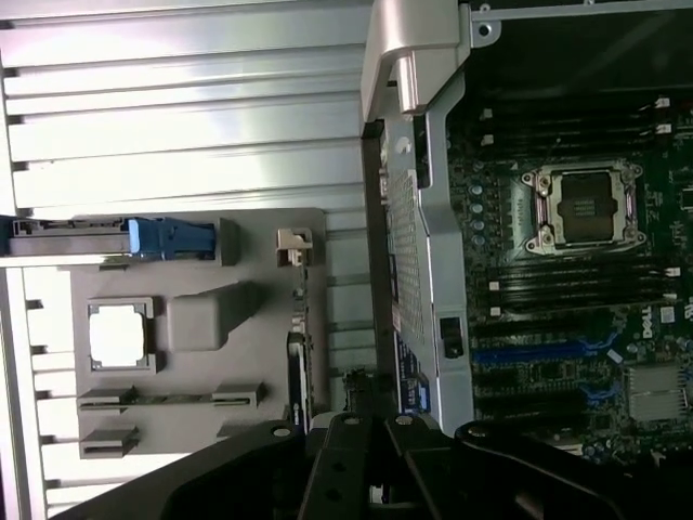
The camera's distance to the empty CPU socket located at column 582, row 209 comes out to 35 centimetres.
Between the gpu located at column 298, row 369 and the spot at pixel column 174, row 336, the nearer to the camera turns out to be the spot at pixel column 174, row 336.
Along the camera's viewing axis, the spot at pixel column 64, row 429 is 37 centimetres out.
The gpu located at column 298, row 369 and the empty CPU socket located at column 582, row 209 sit about 26 centimetres from each other.
